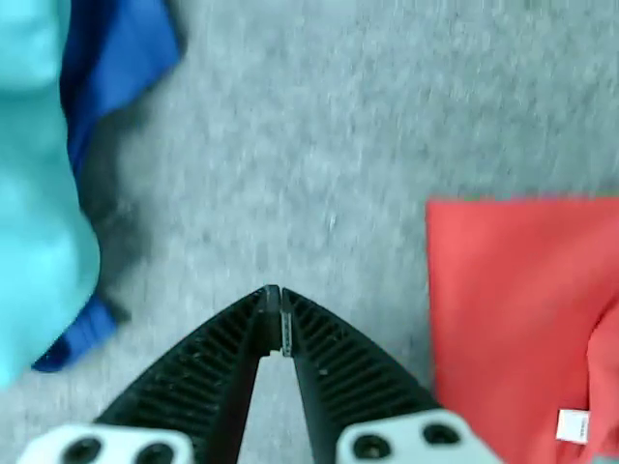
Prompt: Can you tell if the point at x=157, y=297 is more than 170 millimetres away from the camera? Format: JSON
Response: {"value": true}

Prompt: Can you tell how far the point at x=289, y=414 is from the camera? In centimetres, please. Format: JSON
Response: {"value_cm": 24.4}

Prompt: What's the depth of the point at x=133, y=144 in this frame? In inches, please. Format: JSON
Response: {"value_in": 8.1}

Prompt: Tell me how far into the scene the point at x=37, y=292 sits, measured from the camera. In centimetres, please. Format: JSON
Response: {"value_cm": 16.7}

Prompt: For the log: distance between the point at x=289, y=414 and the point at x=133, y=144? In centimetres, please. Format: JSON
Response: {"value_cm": 16.4}

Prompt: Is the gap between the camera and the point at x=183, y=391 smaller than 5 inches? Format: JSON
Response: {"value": true}

